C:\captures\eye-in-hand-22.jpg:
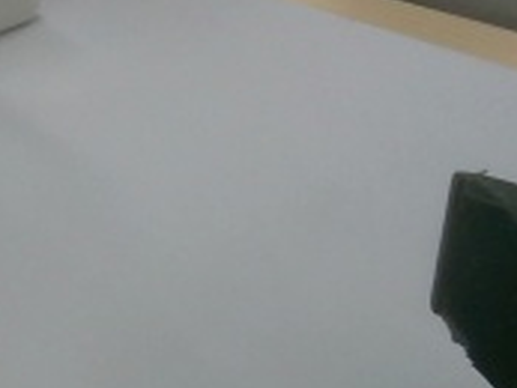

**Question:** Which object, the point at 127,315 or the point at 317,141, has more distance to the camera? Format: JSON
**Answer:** {"result": "point at 317,141"}

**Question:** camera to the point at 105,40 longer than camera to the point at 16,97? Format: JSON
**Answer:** {"result": true}

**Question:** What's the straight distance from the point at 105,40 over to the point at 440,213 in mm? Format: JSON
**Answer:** {"result_mm": 231}

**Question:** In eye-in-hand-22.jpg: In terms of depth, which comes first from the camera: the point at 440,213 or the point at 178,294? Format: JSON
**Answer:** {"result": "point at 178,294"}

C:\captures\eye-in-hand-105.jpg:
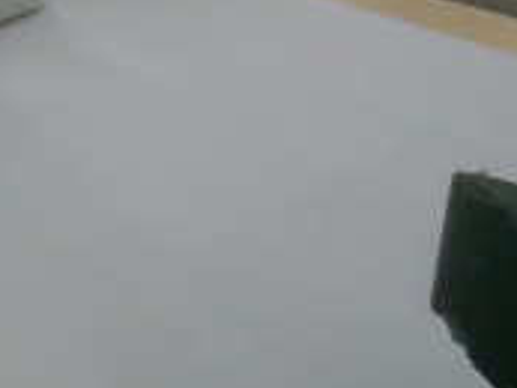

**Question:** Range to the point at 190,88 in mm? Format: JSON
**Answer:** {"result_mm": 356}

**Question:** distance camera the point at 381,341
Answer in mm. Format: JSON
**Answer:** {"result_mm": 237}

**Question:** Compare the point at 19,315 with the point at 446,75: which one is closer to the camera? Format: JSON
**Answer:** {"result": "point at 19,315"}

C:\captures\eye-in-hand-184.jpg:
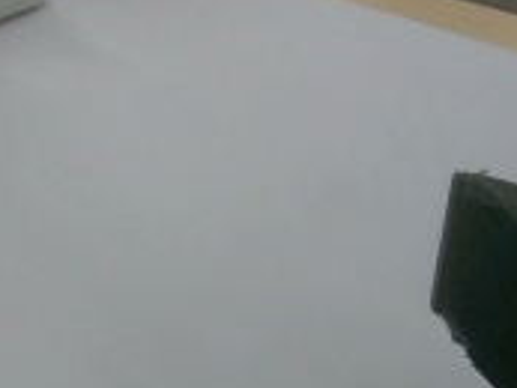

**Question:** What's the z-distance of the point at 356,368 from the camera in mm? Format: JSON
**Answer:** {"result_mm": 228}

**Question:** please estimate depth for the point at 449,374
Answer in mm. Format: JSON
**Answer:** {"result_mm": 230}

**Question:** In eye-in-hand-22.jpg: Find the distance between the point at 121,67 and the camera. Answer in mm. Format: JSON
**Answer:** {"result_mm": 383}

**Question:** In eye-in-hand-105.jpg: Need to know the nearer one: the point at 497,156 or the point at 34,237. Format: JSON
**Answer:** {"result": "point at 34,237"}

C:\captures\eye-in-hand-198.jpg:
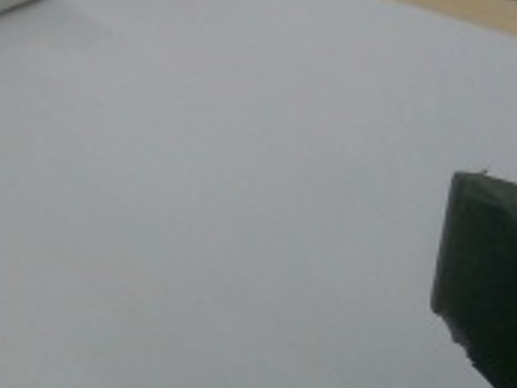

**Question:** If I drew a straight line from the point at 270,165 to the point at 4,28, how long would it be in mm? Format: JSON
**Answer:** {"result_mm": 206}

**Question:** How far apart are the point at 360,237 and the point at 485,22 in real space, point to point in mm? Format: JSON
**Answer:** {"result_mm": 255}

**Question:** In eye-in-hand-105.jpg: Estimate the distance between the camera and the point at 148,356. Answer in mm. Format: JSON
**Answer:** {"result_mm": 222}

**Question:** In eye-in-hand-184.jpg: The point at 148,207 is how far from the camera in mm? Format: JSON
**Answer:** {"result_mm": 278}

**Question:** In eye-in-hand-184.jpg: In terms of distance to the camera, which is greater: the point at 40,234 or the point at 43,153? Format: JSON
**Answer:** {"result": "point at 43,153"}

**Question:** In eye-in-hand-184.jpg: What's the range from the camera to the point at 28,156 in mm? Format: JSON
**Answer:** {"result_mm": 298}

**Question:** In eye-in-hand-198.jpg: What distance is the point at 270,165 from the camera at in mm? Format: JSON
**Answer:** {"result_mm": 298}

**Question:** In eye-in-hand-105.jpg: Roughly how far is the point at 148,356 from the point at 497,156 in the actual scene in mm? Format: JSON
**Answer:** {"result_mm": 192}

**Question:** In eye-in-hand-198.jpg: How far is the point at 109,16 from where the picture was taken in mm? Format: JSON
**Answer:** {"result_mm": 402}

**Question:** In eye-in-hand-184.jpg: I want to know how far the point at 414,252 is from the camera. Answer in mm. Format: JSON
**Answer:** {"result_mm": 271}

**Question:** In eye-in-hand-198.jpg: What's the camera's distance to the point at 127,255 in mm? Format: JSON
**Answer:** {"result_mm": 251}

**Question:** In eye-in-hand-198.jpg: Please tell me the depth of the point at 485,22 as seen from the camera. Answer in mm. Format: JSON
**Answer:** {"result_mm": 459}

